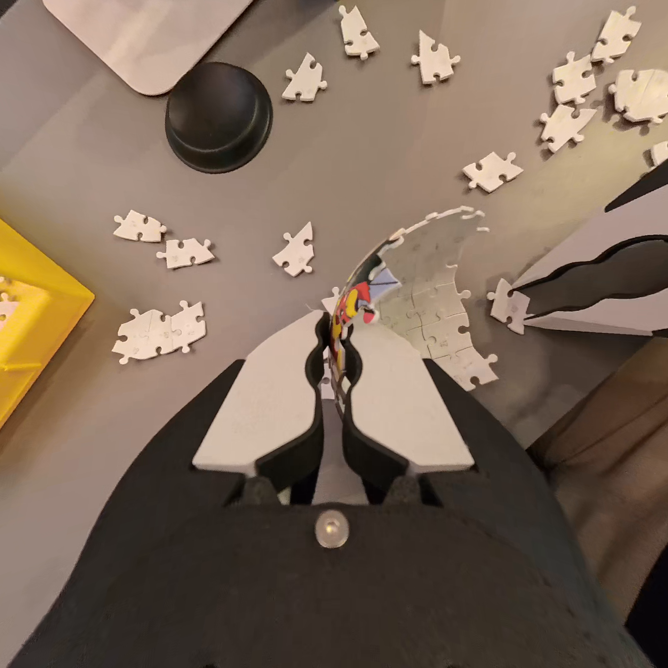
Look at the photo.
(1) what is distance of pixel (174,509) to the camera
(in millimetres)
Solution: 55 millimetres
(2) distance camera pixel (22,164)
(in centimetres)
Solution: 24.6 centimetres
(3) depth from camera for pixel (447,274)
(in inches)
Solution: 7.0 inches
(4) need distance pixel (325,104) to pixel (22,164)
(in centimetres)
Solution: 27.0 centimetres
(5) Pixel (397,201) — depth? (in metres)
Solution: 0.218 metres
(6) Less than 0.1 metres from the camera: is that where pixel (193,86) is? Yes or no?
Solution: No
